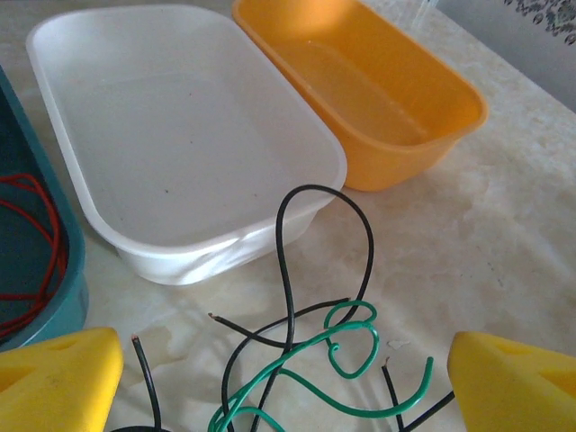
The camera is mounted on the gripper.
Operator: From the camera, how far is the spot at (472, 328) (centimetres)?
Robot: 25.4 cm
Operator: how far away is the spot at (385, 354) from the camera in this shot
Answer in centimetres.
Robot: 23.1 cm
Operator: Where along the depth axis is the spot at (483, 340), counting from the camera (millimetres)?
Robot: 83 mm
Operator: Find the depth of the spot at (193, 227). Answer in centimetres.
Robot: 25.7 cm
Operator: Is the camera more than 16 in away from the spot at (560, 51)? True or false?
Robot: True
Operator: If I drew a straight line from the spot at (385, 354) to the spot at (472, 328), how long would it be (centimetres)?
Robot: 7.4 cm
